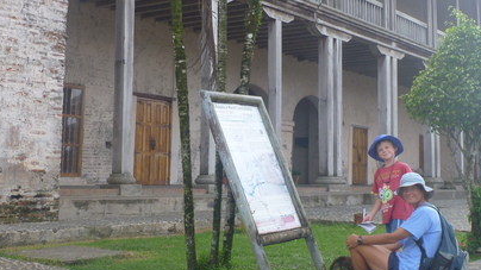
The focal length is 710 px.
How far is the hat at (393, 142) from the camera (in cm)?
600.0
